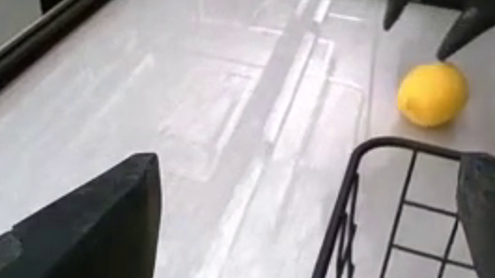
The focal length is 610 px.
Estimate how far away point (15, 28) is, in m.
2.158
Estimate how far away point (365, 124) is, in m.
0.509
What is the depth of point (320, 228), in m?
0.409
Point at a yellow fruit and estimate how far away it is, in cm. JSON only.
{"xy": [432, 92], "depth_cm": 49.1}
